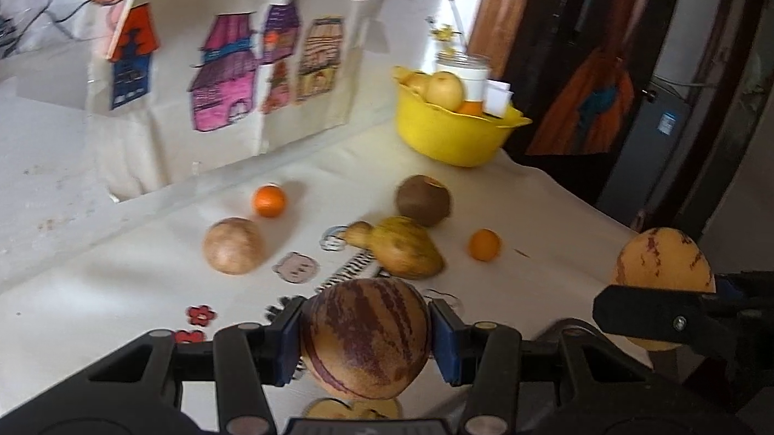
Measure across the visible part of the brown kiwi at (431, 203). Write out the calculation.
True span: about 6.6 cm
Endpoints: (397, 187), (451, 213)
Apparent span = sqrt((451 - 397)^2 + (213 - 187)^2) = 60 px
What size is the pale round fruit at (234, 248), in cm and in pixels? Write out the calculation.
True span: about 4.7 cm
Endpoints: (220, 220), (246, 273)
Apparent span = sqrt((246 - 220)^2 + (273 - 220)^2) = 59 px
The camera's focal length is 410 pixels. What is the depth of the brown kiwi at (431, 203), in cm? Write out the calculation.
Depth = focal length * true span / apparent span = 410 * 6.6 / 60 = 45.1 cm
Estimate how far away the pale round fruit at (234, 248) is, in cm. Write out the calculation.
Depth = focal length * true span / apparent span = 410 * 4.7 / 59 = 32.7 cm
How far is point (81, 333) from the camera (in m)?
0.23
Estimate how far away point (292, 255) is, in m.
0.37
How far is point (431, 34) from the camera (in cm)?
60.7
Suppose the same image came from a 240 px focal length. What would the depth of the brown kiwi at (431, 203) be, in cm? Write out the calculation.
Depth = focal length * true span / apparent span = 240 * 6.6 / 60 = 26.4 cm
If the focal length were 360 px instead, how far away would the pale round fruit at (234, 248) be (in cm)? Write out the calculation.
Depth = focal length * true span / apparent span = 360 * 4.7 / 59 = 28.7 cm
